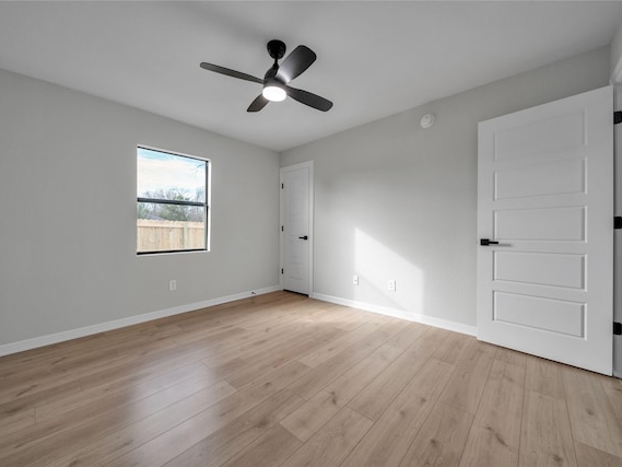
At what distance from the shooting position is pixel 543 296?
7.19 feet

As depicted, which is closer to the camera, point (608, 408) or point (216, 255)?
point (608, 408)

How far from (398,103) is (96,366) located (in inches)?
149

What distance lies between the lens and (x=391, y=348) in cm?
242

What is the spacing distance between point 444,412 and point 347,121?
3.17 meters

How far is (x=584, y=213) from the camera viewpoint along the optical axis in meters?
2.02

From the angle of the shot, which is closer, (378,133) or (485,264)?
(485,264)

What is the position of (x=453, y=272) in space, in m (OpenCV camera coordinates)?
(1.49, 0.41, 2.79)

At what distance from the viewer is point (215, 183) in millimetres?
3780

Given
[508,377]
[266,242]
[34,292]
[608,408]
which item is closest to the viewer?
[608,408]

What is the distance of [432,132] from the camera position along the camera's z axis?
2.93 metres

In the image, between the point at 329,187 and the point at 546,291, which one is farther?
the point at 329,187

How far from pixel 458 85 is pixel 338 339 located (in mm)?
2767

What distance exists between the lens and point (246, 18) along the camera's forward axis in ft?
5.82

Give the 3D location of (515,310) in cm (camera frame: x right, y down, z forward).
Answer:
(179, 67, 232)

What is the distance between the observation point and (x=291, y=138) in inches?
158

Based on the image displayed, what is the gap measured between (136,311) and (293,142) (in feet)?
10.3

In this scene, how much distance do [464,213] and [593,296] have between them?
1.13 m

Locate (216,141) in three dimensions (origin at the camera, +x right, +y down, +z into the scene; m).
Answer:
(-1.35, -1.32, 3.78)

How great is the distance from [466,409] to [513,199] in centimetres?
175

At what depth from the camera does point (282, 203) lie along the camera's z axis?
183 inches

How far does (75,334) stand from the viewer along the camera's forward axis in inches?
103

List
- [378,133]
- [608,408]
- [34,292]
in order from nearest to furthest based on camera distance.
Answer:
[608,408] → [34,292] → [378,133]
